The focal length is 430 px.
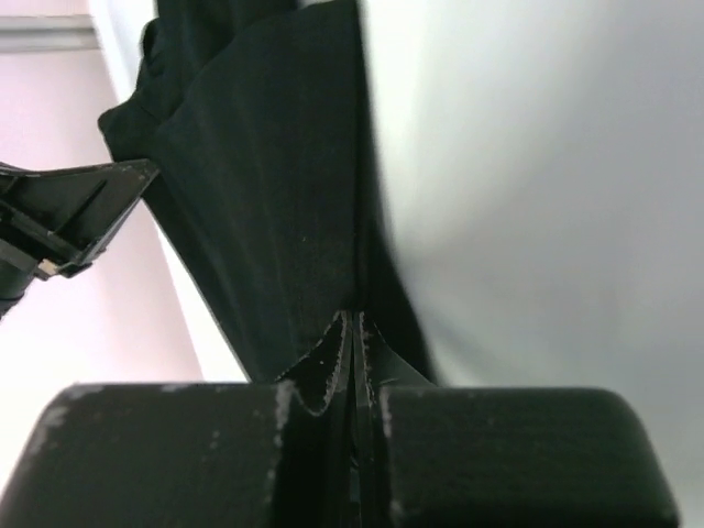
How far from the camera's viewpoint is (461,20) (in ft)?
0.354

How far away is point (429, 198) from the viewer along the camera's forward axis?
136mm

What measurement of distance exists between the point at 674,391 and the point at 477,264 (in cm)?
5.6

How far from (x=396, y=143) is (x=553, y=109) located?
0.055 meters

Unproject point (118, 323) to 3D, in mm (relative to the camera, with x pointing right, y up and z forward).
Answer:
(-319, -74, 566)

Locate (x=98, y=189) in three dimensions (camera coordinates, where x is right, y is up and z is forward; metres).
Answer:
(-0.178, 0.054, 0.291)

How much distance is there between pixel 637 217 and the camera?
0.087m

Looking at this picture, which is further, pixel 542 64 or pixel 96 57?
pixel 96 57

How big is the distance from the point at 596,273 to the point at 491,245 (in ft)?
0.098

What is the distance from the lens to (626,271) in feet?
0.304

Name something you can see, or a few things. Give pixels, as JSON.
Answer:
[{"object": "cloth", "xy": [275, 187]}]

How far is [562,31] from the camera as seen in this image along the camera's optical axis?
89mm

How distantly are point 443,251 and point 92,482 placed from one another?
11.6 centimetres

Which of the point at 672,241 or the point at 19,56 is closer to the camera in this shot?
the point at 672,241

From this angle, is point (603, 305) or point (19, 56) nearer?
point (603, 305)

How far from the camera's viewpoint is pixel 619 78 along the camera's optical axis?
0.270ft

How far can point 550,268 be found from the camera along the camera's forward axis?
0.108m

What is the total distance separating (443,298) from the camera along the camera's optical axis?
0.144m
